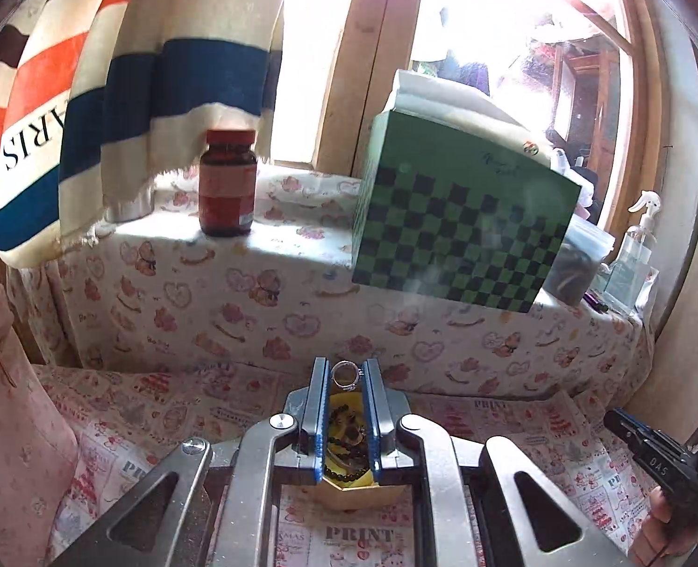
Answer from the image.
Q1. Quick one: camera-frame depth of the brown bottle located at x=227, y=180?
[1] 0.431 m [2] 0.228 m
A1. 2

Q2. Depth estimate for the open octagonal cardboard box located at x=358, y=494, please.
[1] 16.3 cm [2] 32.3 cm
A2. 1

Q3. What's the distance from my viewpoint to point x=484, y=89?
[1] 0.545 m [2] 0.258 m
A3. 1

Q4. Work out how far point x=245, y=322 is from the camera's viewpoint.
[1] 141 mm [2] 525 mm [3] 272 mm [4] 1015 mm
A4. 3

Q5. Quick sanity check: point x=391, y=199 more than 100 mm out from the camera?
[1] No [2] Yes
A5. 2

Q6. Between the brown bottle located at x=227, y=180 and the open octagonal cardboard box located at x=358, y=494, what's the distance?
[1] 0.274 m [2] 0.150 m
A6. 1

